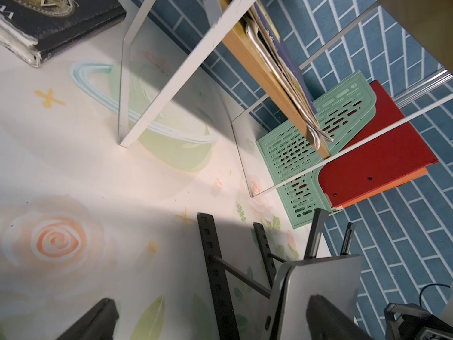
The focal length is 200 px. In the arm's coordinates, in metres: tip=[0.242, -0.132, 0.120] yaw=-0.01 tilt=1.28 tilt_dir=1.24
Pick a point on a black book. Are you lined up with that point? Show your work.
Black book: at (36, 23)
Where the gripper would land if it went straight down: (105, 324)
Gap right in the image: about -0.150 m
Gap up in the image: about 0.224 m
Image right, in the arm's axes = (cos(yaw), sin(yaw)) = (cos(-0.01), sin(-0.01)) = (1.000, -0.010)
Image up, in the arm's axes = (-sin(yaw), cos(yaw)) = (0.010, 1.000)
Move = gap right * image right + gap up * image up = -0.150 * (1.000, -0.010) + 0.224 * (0.010, 1.000) = (-0.148, 0.226) m
New position = tip + move = (0.242, -0.132) + (-0.148, 0.226) = (0.094, 0.094) m
Distance to move = sqrt((-0.148)^2 + 0.226^2) = 0.270 m
Lined up (within 0.02 m)? 0.270 >= 0.02, so no
